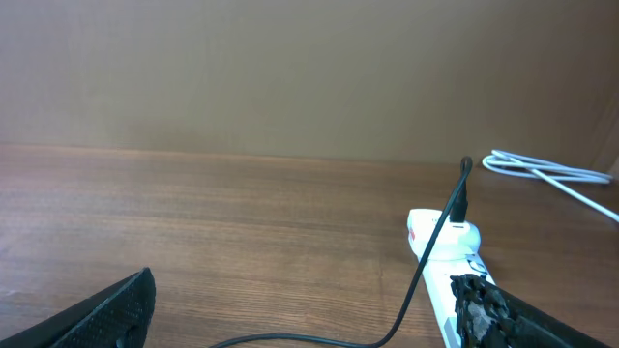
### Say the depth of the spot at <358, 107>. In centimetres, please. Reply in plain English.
The camera is 58.9 cm from the spot at <358, 107>.

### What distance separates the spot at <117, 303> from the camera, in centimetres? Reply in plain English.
The depth is 7.6 cm.

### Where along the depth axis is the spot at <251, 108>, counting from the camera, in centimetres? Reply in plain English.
It's 60.4 cm away.

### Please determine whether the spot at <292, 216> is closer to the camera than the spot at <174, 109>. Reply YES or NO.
YES

